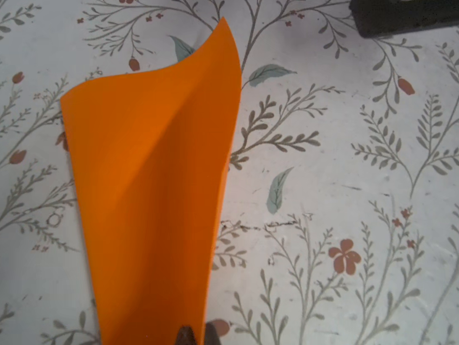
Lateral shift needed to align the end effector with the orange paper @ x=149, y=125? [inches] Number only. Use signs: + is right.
-1
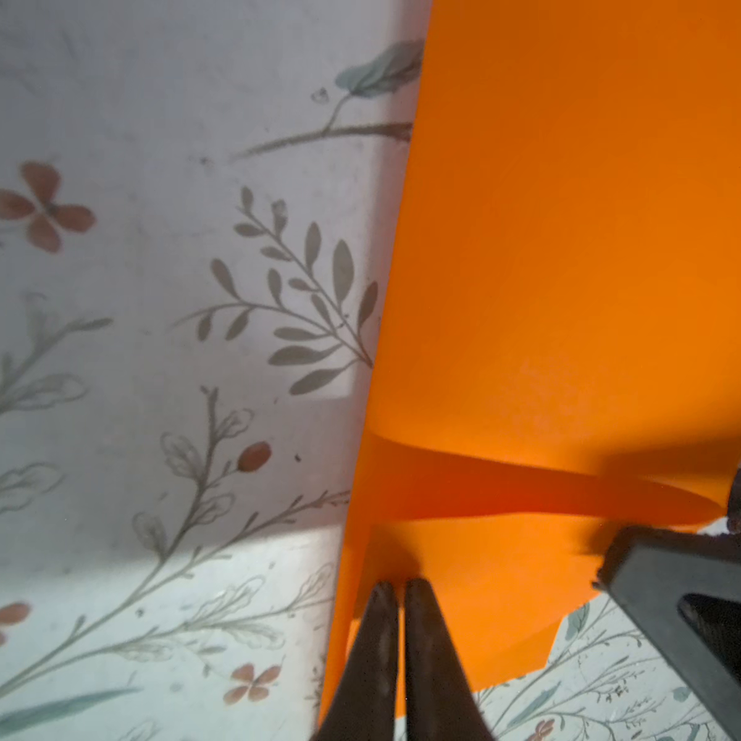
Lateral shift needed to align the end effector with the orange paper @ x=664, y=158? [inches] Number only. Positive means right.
2
